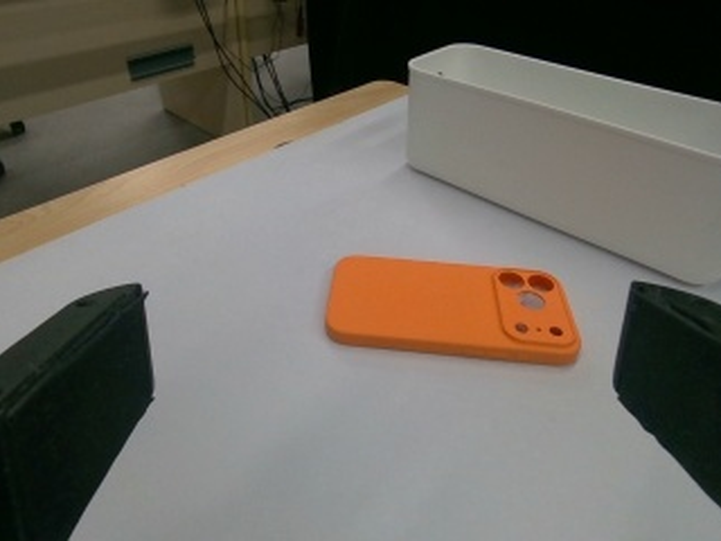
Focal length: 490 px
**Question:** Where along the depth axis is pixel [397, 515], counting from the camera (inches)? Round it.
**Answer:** 9 in

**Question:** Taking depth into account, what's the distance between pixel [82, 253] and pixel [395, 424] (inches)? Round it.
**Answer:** 10 in

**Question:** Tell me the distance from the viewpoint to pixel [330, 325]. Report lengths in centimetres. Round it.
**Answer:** 29 cm

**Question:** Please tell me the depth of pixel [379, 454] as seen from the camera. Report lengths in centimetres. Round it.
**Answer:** 24 cm

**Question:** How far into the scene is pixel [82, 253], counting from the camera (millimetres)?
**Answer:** 349 mm

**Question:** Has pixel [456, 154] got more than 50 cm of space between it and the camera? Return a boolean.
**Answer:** false

